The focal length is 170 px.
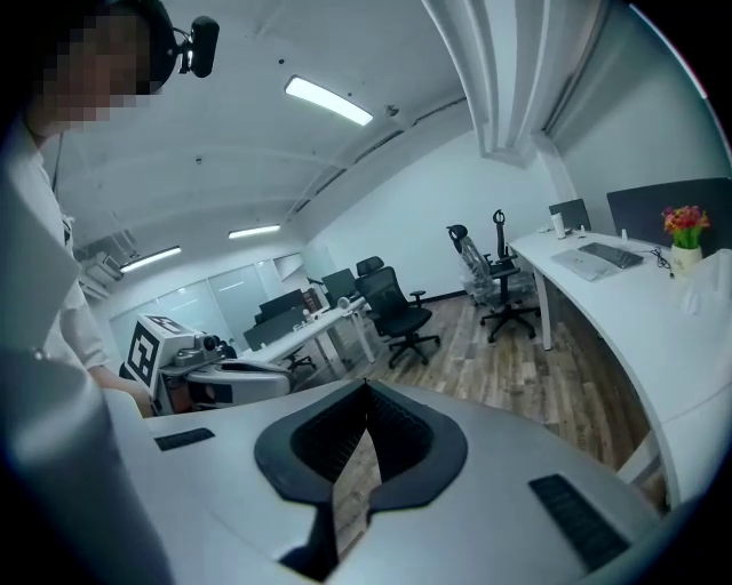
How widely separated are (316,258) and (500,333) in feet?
14.55

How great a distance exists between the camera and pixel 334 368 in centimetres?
230.3

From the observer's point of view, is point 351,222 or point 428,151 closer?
point 428,151

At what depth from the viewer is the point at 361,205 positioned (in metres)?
3.42

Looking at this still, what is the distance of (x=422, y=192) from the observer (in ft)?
8.74

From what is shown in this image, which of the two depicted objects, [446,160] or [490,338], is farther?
[446,160]

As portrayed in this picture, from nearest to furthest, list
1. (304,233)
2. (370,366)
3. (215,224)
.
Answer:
(370,366), (215,224), (304,233)

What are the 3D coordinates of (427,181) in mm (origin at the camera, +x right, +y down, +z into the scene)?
(1044, -1946, 2555)

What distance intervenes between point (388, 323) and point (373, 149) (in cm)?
337.2

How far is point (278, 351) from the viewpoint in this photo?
52.76 inches

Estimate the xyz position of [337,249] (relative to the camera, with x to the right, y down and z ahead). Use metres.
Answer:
(-0.687, -1.123, 4.166)

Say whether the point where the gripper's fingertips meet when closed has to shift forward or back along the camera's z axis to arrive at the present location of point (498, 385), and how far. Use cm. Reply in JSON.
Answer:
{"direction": "forward", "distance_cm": 85.8}

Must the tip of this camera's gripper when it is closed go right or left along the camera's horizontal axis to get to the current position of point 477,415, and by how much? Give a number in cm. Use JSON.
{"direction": "right", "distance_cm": 5.4}

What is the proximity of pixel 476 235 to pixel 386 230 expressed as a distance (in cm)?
165.9

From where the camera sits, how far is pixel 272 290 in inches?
154.14

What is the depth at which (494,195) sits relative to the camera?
2.04 m

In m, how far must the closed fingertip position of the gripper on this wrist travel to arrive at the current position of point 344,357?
2.48

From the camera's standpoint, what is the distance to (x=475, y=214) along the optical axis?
2306 millimetres

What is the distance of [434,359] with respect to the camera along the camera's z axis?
163.1cm

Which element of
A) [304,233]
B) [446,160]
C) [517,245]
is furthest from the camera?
[304,233]

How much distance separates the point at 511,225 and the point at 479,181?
833 mm

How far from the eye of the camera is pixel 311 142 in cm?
229.9

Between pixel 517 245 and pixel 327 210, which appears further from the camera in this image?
pixel 327 210

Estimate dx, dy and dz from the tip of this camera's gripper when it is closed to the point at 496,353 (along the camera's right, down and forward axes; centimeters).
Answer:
(114.6, 45.6, 115.1)

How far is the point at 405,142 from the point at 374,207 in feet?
4.50

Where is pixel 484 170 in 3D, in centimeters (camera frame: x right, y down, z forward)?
(179.9, -189.2, 199.5)

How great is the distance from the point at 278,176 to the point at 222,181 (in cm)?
108.8
